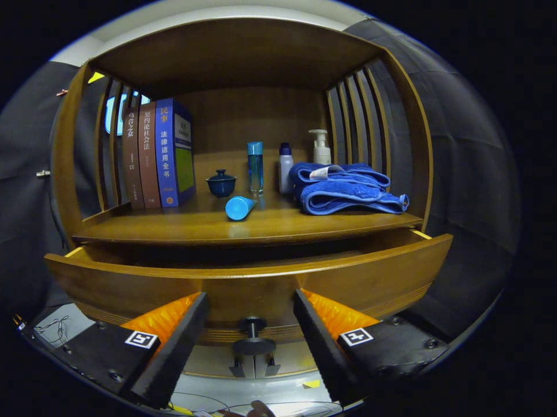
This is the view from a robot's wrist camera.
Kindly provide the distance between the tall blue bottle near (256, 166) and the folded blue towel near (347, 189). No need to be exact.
Measured point to point, the tall blue bottle near (256, 166) and the folded blue towel near (347, 189) are 239 millimeters apart.
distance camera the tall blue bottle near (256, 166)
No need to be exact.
The camera sees the tall blue bottle near (256, 166) at a depth of 426 millimeters.
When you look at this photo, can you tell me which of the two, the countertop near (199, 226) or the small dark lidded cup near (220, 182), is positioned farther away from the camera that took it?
Of the countertop near (199, 226) and the small dark lidded cup near (220, 182), the one with the larger depth is the small dark lidded cup.
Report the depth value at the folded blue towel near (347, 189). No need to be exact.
Measured from the camera, the folded blue towel near (347, 189) is 255 millimeters away.
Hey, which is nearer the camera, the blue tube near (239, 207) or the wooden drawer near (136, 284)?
In the depth comparison of the blue tube near (239, 207) and the wooden drawer near (136, 284), the closer one is the wooden drawer.
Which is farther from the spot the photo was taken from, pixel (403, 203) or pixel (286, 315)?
Between pixel (403, 203) and pixel (286, 315), the one lying at greater depth is pixel (403, 203).
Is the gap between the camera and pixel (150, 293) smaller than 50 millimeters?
no
